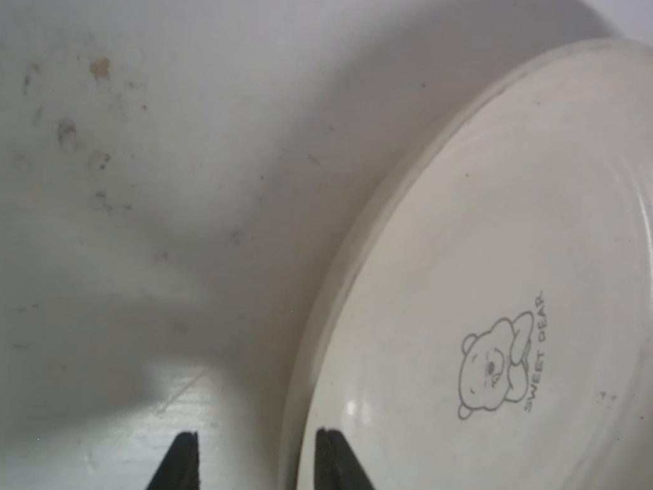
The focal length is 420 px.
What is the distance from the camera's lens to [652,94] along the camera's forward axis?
15.9 centimetres

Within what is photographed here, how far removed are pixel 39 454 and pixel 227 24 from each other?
101 millimetres

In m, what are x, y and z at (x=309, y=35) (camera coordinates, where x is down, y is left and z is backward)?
(-0.048, 0.005, -0.102)

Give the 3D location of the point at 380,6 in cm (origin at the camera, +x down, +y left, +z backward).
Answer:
(-5.8, -1.3, -11.0)

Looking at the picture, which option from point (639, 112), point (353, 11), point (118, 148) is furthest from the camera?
point (639, 112)

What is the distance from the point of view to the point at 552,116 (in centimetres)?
14.1

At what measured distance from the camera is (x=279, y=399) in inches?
4.83

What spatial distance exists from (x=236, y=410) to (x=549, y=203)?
0.391 feet

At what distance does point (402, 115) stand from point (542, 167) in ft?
0.180

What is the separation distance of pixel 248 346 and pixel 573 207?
4.80 inches

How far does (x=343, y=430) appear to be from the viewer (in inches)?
5.16

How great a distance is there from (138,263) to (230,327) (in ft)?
0.095

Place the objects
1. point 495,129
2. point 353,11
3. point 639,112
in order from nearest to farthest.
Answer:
point 353,11 < point 495,129 < point 639,112

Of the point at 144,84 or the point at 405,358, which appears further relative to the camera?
the point at 405,358

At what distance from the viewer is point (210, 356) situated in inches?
4.27

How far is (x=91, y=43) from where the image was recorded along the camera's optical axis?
78 mm

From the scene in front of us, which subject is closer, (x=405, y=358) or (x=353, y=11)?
(x=353, y=11)

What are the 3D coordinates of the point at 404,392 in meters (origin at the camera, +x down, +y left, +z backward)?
(0.042, -0.023, -0.140)

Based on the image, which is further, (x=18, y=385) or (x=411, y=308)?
(x=411, y=308)

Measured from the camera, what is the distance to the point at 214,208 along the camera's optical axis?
100mm

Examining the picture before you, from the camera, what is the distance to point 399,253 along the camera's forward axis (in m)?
0.126

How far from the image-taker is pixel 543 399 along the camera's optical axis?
17.9cm

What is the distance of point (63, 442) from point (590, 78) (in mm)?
174
